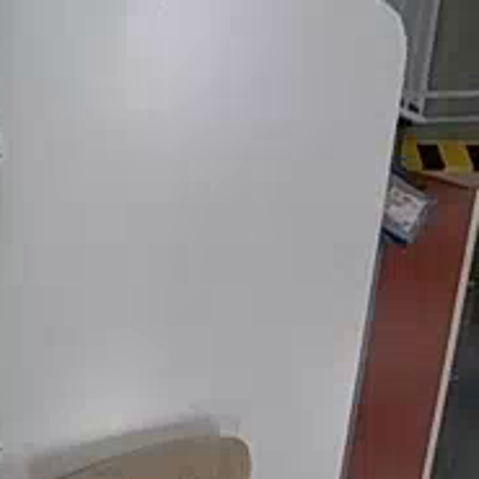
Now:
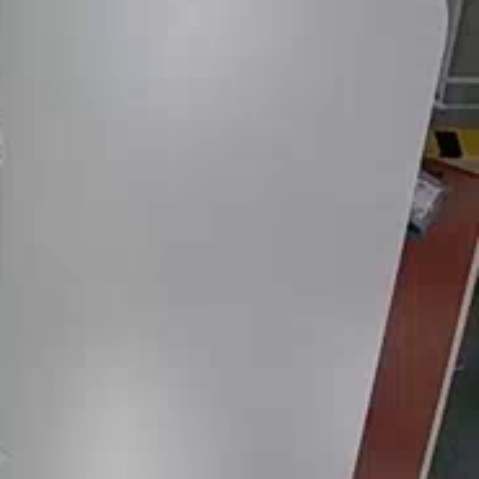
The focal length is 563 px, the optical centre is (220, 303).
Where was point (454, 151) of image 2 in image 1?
[437, 163]
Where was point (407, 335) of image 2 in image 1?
[400, 346]
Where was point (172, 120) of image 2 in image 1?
[131, 151]
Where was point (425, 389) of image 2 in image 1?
[421, 400]
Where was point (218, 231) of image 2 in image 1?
[184, 256]
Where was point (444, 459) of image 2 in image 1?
[444, 470]
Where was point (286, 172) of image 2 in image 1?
[249, 195]
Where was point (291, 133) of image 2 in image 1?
[252, 158]
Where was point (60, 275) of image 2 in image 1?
[24, 306]
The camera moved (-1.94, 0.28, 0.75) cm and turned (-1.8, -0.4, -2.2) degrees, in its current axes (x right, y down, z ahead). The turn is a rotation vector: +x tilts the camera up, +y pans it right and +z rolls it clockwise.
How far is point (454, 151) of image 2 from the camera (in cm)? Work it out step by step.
Match in image 1: (437, 163)
Lens distortion: small
Corrected for the turn = (437, 163) rotated by (1.8, 0.4, 2.2) degrees = (449, 152)
Shift in x = 449 - 454 = -5 px, too small to triangulate
Estimated depth ≈ 204.2 cm
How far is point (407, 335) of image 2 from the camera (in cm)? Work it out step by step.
Match in image 1: (400, 346)
Lens distortion: small
Corrected for the turn = (400, 346) rotated by (1.8, 0.4, 2.2) degrees = (403, 335)
Shift in x = 403 - 407 = -4 px, too small to triangulate
Estimated depth ≈ 249.5 cm
